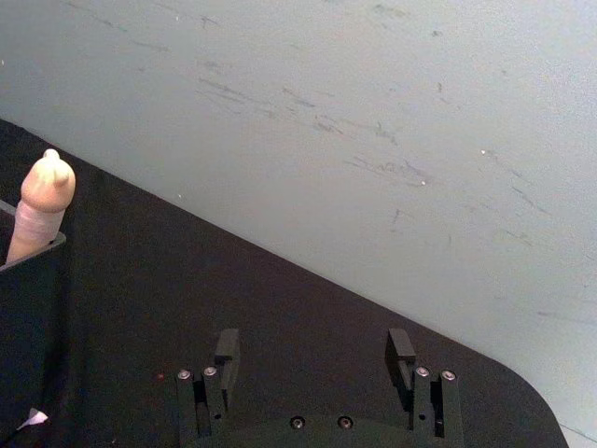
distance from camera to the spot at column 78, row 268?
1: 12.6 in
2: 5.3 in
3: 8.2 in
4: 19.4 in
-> 1: 12.6 in
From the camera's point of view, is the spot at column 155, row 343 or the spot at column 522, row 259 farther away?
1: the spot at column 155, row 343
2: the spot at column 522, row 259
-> 2: the spot at column 522, row 259
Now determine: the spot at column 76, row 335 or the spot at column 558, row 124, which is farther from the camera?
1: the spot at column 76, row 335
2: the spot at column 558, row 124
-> 2: the spot at column 558, row 124
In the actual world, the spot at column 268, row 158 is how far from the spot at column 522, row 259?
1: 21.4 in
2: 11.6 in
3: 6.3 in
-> 2: 11.6 in
